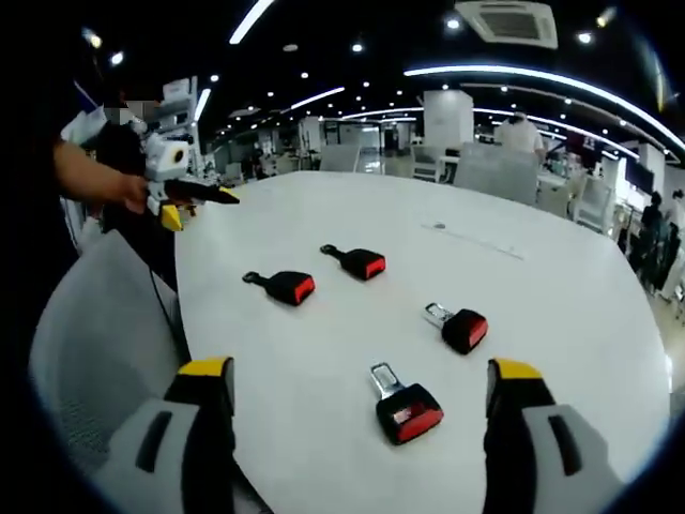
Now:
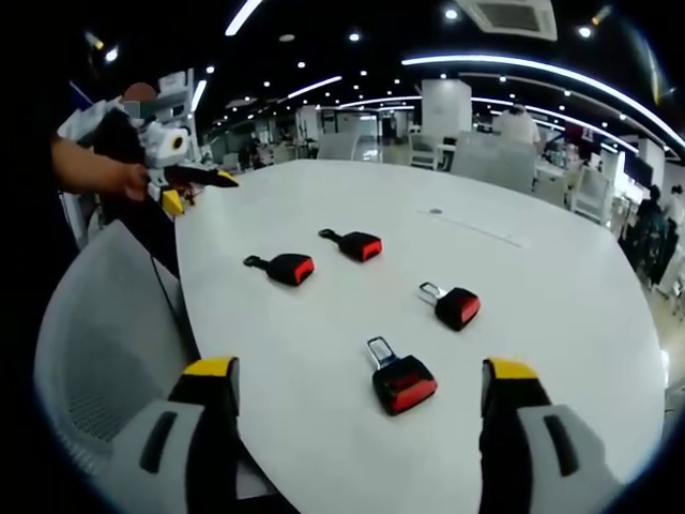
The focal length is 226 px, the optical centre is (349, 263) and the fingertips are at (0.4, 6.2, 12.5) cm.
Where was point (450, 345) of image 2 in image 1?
[456, 370]
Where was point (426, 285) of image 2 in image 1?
[432, 306]
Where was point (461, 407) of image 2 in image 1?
[468, 435]
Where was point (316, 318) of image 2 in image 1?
[317, 340]
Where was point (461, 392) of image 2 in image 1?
[468, 420]
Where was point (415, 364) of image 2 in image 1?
[422, 393]
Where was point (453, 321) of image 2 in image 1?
[460, 345]
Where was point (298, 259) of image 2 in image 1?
[298, 277]
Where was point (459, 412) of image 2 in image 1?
[465, 441]
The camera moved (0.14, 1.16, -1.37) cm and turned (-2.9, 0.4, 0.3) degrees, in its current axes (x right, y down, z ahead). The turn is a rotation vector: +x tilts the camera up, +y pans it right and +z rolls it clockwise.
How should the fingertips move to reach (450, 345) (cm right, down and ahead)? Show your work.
Match in image 1: (456, 370)
Lens distortion: too large to triangulate
Estimated depth ≈ 23.2 cm
Right of the camera ≈ 11.7 cm
Down from the camera ≈ 9.5 cm
From the fingertips = (right, down, depth) − fingertips = (11.7, 9.5, 23.2) − (0.4, 6.2, 12.5) = (11.3, 3.3, 10.7) cm
If I closed now, would that point be between the fingertips? no
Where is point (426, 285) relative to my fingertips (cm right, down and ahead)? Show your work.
Match in image 1: (432, 306)
Lens distortion: small
Without the rotation = (432, 306) rotated by (2.9, -0.4, -0.3) degrees = (430, 294)
Shift in y = 294 − 285 = 9 px, too small to triangulate
Estimated depth ≈ 31.1 cm
Right of the camera ≈ 11.1 cm
Down from the camera ≈ 3.2 cm
From the fingertips = (right, down, depth) − fingertips = (11.1, 3.2, 31.1) − (0.4, 6.2, 12.5) = (10.7, -3.0, 18.6) cm
If I closed now, would that point be between the fingertips? no
